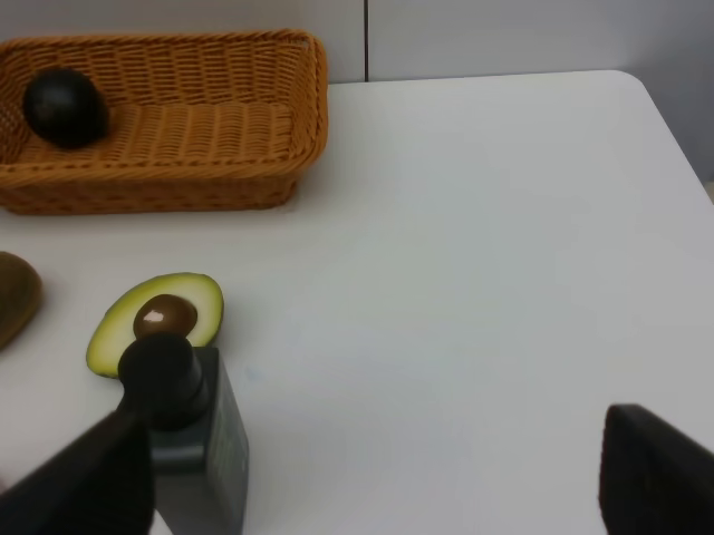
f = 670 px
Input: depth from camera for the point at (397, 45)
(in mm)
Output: 650
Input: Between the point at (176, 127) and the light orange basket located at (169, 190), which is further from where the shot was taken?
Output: point at (176, 127)
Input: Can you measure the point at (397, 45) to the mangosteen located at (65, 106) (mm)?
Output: 306
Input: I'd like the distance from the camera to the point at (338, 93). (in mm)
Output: 669
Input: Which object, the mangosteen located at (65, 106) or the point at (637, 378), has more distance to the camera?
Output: mangosteen located at (65, 106)
